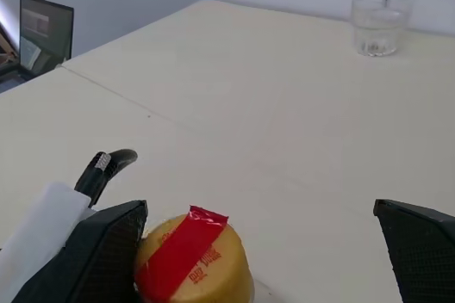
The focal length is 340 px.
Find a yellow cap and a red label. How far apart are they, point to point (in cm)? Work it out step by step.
Yellow cap: at (210, 300), depth ≈ 7.7 cm
Red label: at (160, 276), depth ≈ 8.1 cm
Offset in the image plane ≈ 1.3 cm
Depth offset = 8.1 - 7.7 = 0.4 cm
Total distance = sqrt(offset in the image plane^2 + depth offset^2) = sqrt(1.3^2 + 0.4^2) = 1.4 cm
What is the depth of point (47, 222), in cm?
9.5
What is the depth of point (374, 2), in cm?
46.8
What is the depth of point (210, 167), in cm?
37.4
